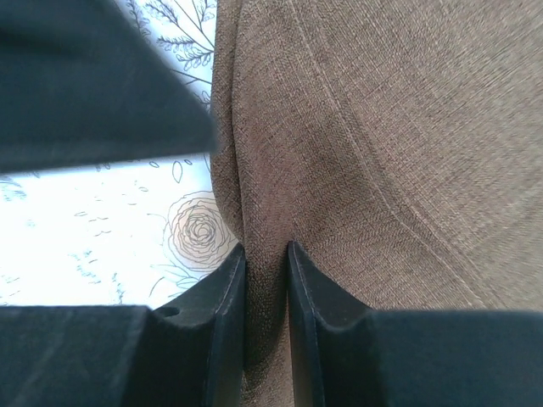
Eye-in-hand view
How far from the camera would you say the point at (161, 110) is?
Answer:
76 mm
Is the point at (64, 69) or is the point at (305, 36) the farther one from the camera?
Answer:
the point at (305, 36)
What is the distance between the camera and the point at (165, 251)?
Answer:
159 mm
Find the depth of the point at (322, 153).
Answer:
139 mm
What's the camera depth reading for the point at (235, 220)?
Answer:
147 mm
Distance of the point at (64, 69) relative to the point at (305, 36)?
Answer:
99 mm
